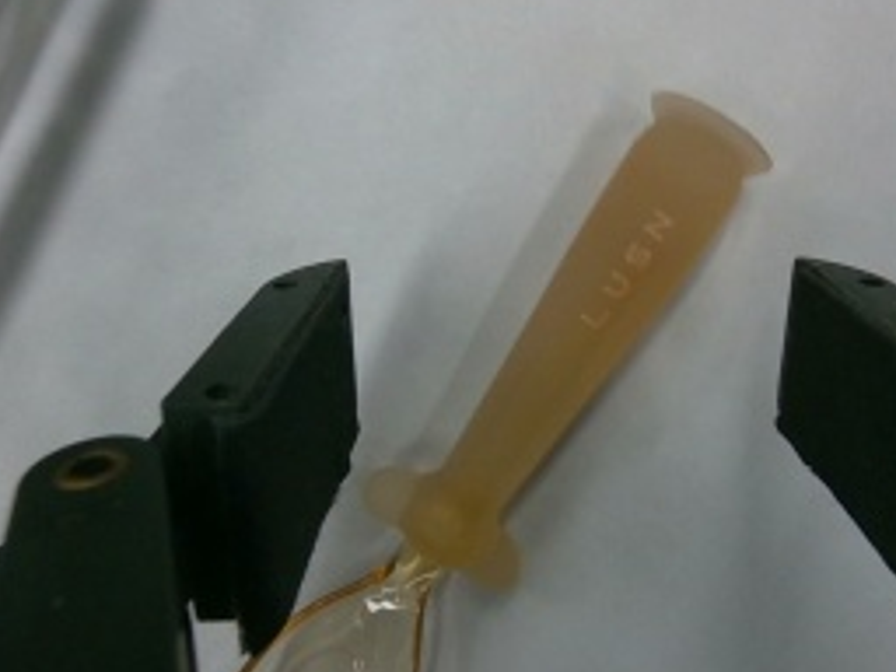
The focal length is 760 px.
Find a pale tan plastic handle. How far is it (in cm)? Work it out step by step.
Position in the image: (656, 215)
Opposite edges: (424, 555), (738, 130)
Size in the image = √((738 − 424)² + (555 − 130)²) = 528 px
Real size ≈ 8.6 cm
Distance from the camera = focal length × real size ÷ size in the image = 760 × 8.6 ÷ 528 = 12.4 cm
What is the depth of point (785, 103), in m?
0.13
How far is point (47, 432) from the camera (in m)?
0.12
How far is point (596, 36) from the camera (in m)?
0.13
